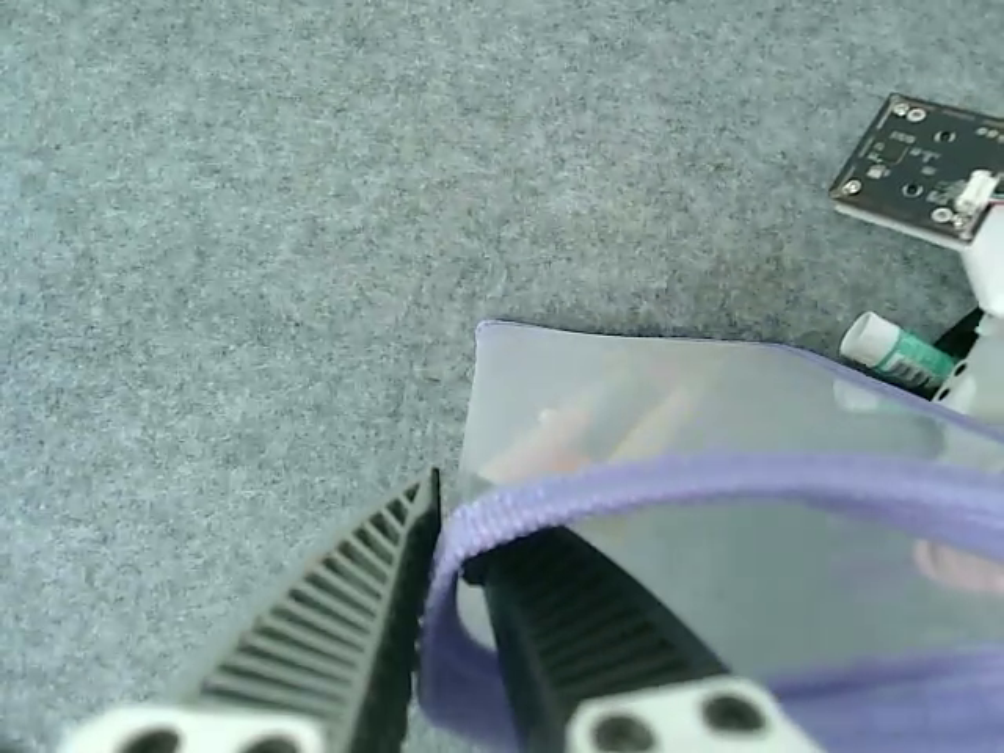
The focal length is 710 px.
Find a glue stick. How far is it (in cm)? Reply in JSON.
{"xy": [876, 344], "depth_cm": 28.4}
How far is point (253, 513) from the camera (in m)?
0.287
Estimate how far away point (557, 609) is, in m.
0.095
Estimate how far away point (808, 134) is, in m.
0.318
